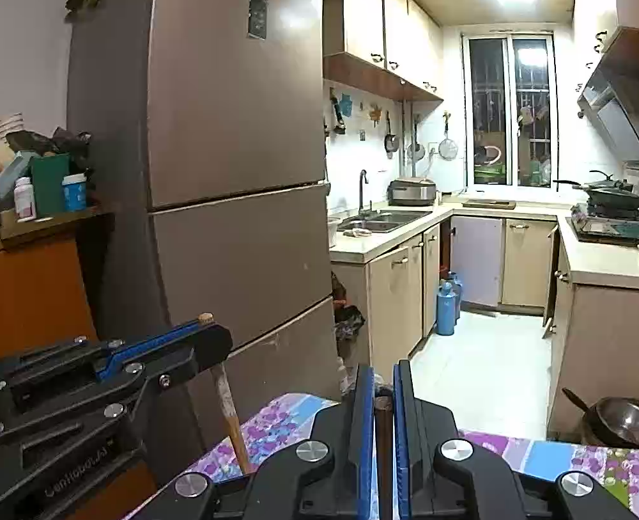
(1) Would you say the tall fridge at [229, 167] sits under 4.9 ft away from the camera? (yes/no)
Solution: Yes.
(2) Would you say point [535, 162] sits under 20 ft away from the camera? (yes/no)
Solution: Yes.
(3) Would you say point [616, 208] sits under 10 ft away from the camera? (yes/no)
Solution: Yes.
(4) Would you say point [616, 438] sits under 1.4 ft away from the camera? (yes/no)
Solution: No.
(5) Would you say point [447, 30] sits under 20 ft away from the camera? (yes/no)
Solution: Yes.
(6) Would you say point [366, 315] sits under 2.2 ft away from the camera? (yes/no)
Solution: No.
